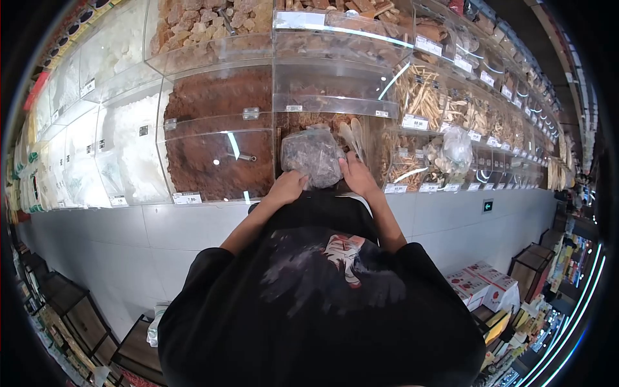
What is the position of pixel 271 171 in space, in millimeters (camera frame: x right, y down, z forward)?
(-102, -75, 556)

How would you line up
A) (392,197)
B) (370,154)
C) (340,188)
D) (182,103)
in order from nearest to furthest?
(182,103), (340,188), (370,154), (392,197)

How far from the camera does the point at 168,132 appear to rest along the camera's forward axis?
44.4 cm

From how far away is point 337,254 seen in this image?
284 mm

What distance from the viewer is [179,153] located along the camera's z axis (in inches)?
18.93

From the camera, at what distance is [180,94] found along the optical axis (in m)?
0.44

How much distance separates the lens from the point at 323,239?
32.3 centimetres

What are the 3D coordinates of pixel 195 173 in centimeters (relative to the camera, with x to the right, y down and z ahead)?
(-32.2, -7.1, 51.1)

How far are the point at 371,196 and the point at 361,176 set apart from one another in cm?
6.1

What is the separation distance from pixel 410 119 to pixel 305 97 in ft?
1.19

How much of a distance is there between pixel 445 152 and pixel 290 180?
0.53 meters

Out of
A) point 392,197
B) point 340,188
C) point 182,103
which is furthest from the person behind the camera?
point 392,197

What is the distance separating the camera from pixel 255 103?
0.47 m

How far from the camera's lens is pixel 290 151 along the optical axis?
54.1 centimetres

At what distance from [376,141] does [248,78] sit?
1.636 ft

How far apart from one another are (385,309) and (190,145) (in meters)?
0.58

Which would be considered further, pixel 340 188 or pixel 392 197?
pixel 392 197

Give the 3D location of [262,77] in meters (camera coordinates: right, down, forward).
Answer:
(-0.125, -0.338, 0.474)

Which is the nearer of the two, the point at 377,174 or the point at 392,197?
the point at 377,174

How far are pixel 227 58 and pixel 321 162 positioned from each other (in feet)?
1.30

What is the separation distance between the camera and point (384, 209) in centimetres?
46.6

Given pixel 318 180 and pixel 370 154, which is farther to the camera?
pixel 370 154

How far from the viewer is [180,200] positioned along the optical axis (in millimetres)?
520
